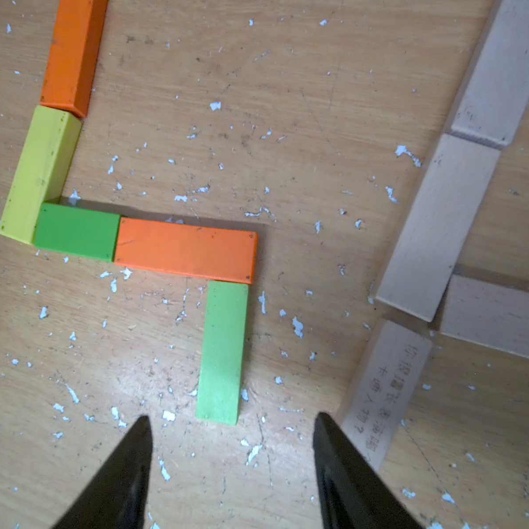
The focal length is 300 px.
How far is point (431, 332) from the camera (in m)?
0.162
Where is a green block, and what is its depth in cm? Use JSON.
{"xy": [219, 386], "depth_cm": 17.2}
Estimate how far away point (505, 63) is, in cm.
15.5
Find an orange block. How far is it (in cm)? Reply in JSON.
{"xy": [160, 247], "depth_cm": 18.4}
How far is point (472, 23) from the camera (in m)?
0.171
